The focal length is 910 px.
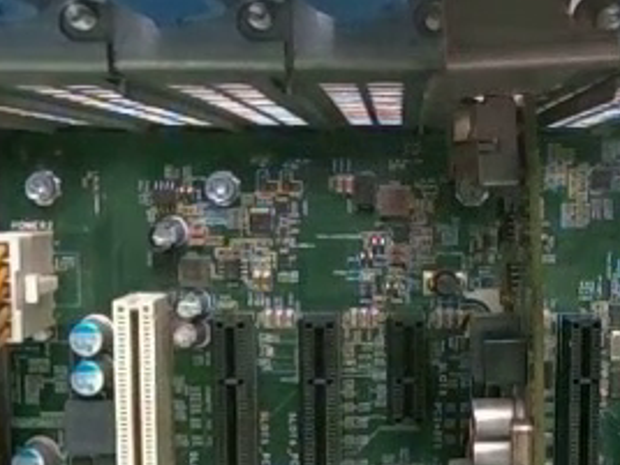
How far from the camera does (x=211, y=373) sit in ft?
0.733

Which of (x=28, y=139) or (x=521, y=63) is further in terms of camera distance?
(x=28, y=139)

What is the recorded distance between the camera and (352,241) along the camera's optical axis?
8.63 inches

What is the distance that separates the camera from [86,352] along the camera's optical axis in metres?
0.220

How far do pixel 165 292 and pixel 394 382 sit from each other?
58 mm

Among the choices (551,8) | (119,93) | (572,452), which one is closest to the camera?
(551,8)

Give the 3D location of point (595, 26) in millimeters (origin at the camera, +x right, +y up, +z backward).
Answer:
(34, 24, -105)

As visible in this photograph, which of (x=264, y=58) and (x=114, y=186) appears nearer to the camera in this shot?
(x=264, y=58)

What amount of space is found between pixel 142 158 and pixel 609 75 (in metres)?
0.135

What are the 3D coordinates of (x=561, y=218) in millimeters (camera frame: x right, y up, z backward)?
(60, 3, -213)

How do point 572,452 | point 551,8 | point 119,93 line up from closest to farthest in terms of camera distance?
point 551,8, point 119,93, point 572,452

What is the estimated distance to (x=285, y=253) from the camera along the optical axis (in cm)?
22.1

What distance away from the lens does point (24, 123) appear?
0.650 feet

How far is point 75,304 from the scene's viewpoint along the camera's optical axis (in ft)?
0.744

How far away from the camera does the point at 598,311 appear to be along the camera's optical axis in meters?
0.213

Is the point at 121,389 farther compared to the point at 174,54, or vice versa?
the point at 121,389

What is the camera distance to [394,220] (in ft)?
0.715

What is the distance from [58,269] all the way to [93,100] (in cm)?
8.6

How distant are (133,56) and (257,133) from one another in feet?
0.357

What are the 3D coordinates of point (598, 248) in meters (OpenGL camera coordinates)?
(0.069, -0.004, -0.213)

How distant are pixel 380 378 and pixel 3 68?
13.0 centimetres

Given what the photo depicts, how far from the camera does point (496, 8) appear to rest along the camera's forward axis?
4.16 inches

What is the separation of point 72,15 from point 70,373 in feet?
0.440
